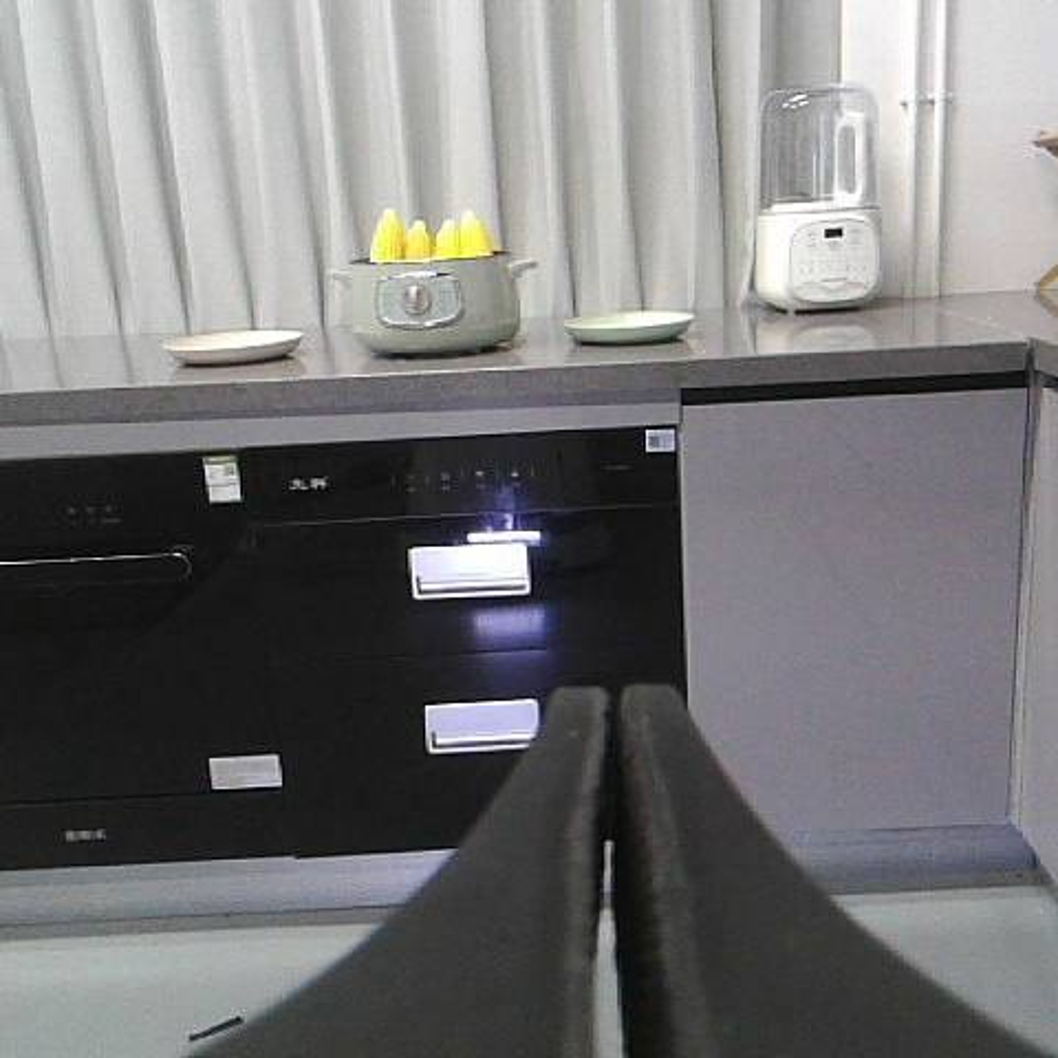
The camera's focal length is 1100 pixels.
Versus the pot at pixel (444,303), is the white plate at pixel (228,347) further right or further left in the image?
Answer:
left
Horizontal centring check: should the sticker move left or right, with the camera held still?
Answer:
right
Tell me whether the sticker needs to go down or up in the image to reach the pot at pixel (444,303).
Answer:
up
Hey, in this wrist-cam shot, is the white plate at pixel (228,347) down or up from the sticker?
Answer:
up
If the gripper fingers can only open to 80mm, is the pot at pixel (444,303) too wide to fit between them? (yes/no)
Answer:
yes
